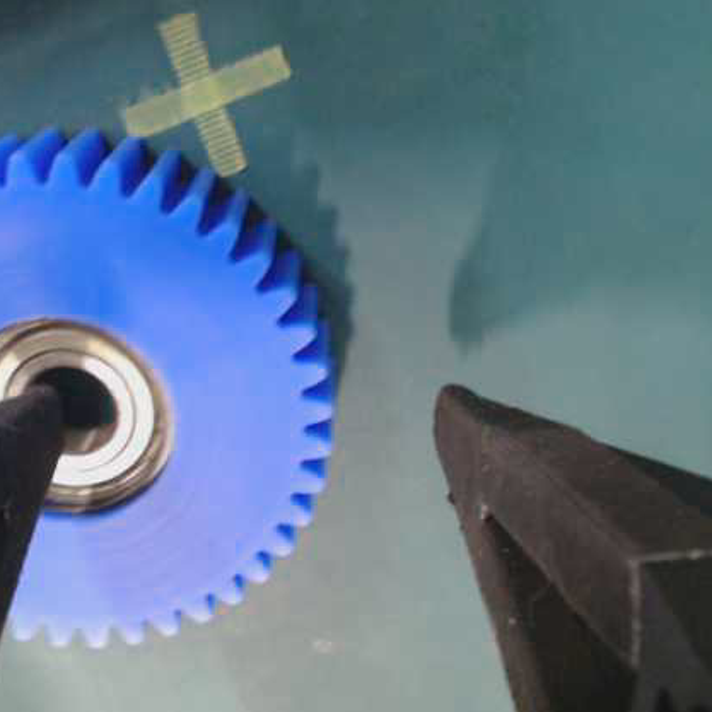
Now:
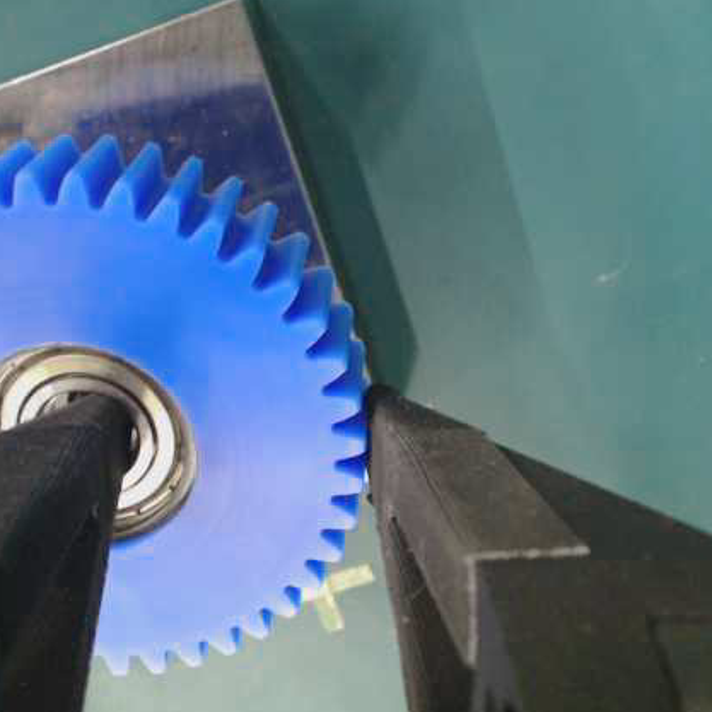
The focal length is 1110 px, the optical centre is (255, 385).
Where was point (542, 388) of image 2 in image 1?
out of view
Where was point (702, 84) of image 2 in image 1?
out of view
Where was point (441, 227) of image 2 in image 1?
out of view
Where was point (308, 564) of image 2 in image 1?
moved
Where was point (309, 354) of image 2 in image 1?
moved
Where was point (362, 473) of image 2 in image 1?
moved
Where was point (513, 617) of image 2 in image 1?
on the gripper
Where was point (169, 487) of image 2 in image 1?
moved
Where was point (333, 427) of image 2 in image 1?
moved
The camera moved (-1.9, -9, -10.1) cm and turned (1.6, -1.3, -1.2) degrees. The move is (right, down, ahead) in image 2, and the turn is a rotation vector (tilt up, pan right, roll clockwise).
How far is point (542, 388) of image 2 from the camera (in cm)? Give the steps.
In image 1: out of view, so can't triangulate
Depth by eye: about 24.7 cm
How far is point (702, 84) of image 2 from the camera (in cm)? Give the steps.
In image 1: out of view, so can't triangulate
Depth by eye: about 22.0 cm
